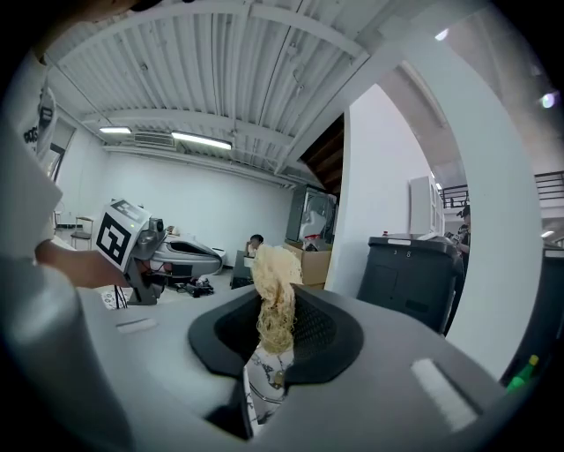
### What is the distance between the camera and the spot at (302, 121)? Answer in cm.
175.3 cm

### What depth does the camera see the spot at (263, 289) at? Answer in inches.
3.7 in

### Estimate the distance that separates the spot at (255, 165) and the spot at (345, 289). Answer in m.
3.524 m

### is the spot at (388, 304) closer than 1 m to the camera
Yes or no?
yes

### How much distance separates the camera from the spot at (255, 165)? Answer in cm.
349.2 cm

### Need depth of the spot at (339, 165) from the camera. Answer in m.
2.140 m

